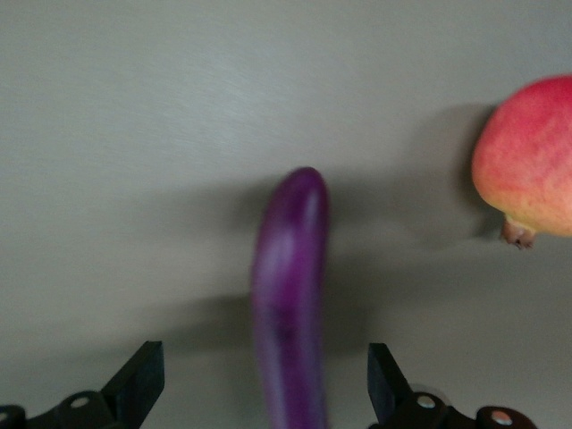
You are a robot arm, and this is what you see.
**Question:** Treating the image as a 2D array with row 0 at the bottom, is the purple eggplant in a higher-numbered row than the pomegranate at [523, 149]?
A) no B) yes
**Answer:** A

**Question:** Measuring x from the photo's centre, increasing to the right, is the pomegranate's horizontal error positive or negative?
A) negative B) positive
**Answer:** B

**Question:** Suppose the pomegranate stays put and the purple eggplant is blown toward it. Would the purple eggplant drift to the right in the photo?
A) no B) yes
**Answer:** B

